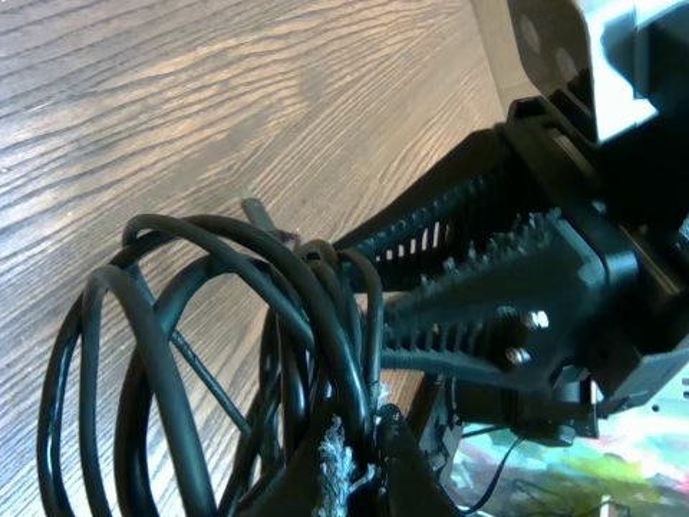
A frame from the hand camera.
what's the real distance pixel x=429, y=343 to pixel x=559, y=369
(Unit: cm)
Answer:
4.4
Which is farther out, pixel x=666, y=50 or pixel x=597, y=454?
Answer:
pixel x=597, y=454
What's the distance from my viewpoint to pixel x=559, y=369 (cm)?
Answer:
14.7
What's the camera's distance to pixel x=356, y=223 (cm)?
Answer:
43.1
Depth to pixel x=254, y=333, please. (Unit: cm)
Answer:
32.1
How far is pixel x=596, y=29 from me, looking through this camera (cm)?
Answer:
8.8
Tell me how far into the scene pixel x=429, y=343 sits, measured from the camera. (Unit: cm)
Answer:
14.4
